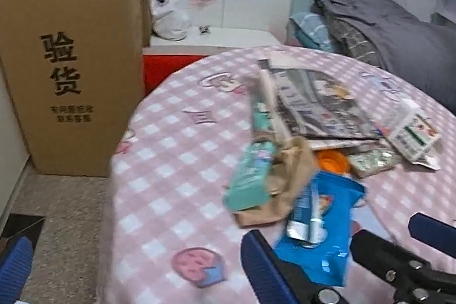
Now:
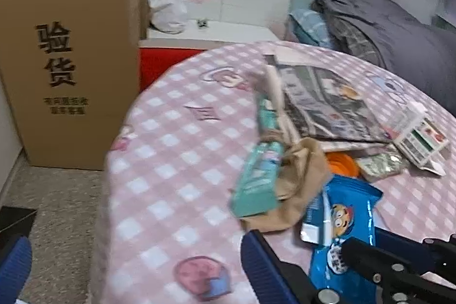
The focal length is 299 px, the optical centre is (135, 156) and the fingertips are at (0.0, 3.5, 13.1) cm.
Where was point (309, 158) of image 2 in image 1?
[298, 155]
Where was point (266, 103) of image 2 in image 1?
[260, 106]
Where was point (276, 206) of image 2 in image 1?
[267, 201]
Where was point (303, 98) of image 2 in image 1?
[295, 99]
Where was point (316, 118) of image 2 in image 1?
[307, 118]
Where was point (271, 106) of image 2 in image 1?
[264, 108]
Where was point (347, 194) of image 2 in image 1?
[331, 189]
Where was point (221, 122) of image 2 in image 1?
[217, 125]
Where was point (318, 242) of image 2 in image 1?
[306, 239]
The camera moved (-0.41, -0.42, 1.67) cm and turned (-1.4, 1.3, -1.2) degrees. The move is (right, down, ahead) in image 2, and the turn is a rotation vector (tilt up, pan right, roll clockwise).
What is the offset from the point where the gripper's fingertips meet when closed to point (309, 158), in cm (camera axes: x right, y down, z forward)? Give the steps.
In image 1: (298, 155)
Lens distortion: too large to triangulate
Depth by eye: about 16.8 cm
Right of the camera: about 11.2 cm
Down from the camera: about 0.1 cm
Offset = (right, down, depth) - fingertips = (11.2, 0.1, 16.8) - (0.0, 3.5, 13.1) = (11.2, -3.4, 3.7) cm
Between the fingers? no
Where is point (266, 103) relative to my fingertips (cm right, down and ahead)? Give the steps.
In image 1: (260, 106)
Lens distortion: too large to triangulate
Depth by eye: about 23.8 cm
Right of the camera: about 11.4 cm
Down from the camera: about -4.5 cm
Offset = (right, down, depth) - fingertips = (11.4, -4.5, 23.8) - (0.0, 3.5, 13.1) = (11.4, -8.0, 10.7) cm
Between the fingers? no
